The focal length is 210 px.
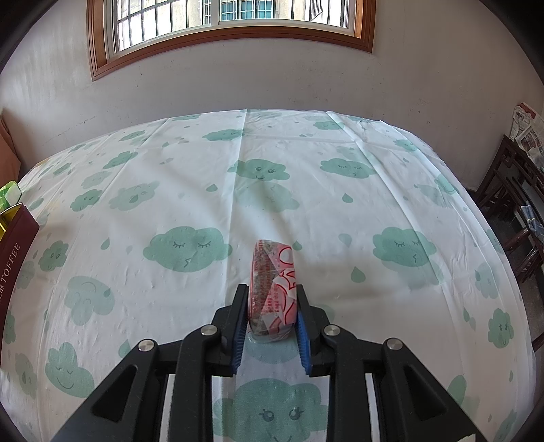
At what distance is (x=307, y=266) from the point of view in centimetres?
14.4

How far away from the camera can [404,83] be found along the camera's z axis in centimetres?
72.3

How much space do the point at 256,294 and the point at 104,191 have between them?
247mm

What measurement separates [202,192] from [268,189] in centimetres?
6.5

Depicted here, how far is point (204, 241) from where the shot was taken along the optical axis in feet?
0.52

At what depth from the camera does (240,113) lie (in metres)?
0.36

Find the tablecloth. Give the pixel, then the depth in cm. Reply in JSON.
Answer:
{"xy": [340, 217], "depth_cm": 17.6}

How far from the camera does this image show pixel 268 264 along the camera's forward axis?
10.8 cm

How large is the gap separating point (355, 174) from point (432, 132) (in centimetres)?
130.0

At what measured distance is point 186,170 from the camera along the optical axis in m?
0.22

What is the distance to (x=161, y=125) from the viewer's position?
13.87 inches

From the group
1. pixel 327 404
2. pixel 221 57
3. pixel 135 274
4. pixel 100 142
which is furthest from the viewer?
pixel 221 57

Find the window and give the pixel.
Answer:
[231,20]

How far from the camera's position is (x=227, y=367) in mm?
63

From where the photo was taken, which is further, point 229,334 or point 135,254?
point 135,254

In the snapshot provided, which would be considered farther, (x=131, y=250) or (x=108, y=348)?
(x=131, y=250)

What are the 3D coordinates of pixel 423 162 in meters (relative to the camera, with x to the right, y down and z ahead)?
(0.264, -0.123, 0.267)

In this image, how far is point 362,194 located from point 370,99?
102.6 cm

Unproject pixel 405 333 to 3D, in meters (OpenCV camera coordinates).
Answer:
(0.093, 0.066, 0.108)
